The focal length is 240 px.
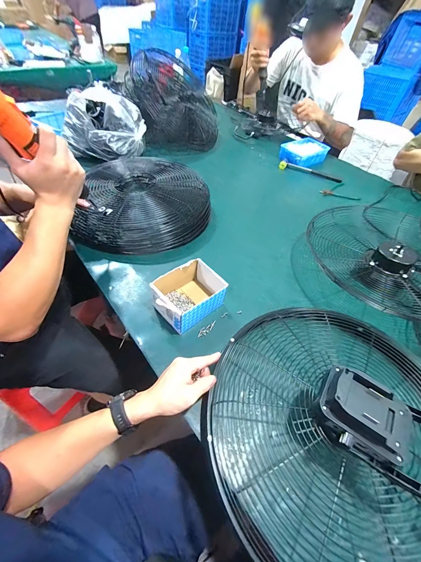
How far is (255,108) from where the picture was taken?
4.245ft

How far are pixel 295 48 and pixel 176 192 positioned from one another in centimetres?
105.0

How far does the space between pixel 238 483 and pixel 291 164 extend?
3.526 feet

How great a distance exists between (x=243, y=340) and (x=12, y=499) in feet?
1.31

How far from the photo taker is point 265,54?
1.02m

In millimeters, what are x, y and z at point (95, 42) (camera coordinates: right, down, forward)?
(-905, -1877, 1909)

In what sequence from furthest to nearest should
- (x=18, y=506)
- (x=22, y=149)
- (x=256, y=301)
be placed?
(x=256, y=301) > (x=22, y=149) > (x=18, y=506)

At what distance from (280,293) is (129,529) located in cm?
53.3

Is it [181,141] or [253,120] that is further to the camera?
[253,120]

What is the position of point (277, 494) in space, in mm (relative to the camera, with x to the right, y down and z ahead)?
(99, 316, 358)

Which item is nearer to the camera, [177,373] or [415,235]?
[177,373]

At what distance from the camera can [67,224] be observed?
468 mm

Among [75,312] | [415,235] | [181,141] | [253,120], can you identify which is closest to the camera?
[415,235]

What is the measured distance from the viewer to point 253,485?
366 millimetres

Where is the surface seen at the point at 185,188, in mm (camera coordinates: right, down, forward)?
(-75, -277, 725)

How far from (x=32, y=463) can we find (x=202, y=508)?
369 millimetres

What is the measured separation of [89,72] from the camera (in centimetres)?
193.5

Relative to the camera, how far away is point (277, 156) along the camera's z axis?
107.4 centimetres

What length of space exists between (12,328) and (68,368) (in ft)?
0.71

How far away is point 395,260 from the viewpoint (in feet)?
1.97

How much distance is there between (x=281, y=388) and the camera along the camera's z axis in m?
0.45

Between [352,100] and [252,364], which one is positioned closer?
[252,364]

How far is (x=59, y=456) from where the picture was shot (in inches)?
13.23
